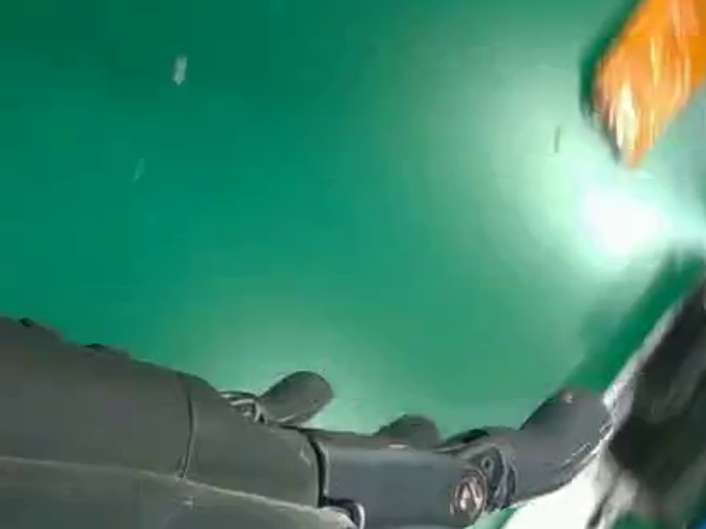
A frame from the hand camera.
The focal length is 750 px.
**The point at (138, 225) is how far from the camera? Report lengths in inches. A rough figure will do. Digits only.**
11

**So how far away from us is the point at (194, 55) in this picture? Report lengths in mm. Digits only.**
264

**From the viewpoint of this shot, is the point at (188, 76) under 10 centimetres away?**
no

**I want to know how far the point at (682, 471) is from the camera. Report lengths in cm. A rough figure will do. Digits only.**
91

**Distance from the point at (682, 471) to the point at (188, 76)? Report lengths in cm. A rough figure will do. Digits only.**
86

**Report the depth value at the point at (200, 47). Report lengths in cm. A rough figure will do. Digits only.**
26

